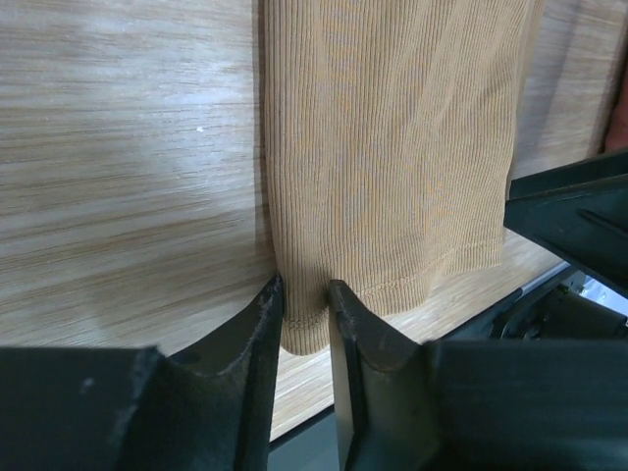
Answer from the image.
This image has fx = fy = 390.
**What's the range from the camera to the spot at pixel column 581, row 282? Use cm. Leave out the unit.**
42.7

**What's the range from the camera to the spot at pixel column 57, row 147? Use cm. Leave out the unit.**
8.9

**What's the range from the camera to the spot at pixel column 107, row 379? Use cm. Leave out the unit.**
3.2

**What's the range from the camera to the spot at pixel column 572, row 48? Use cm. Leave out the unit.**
23.0

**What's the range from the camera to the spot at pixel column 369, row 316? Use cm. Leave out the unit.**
10.3

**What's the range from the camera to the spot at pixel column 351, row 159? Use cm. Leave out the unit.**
14.3

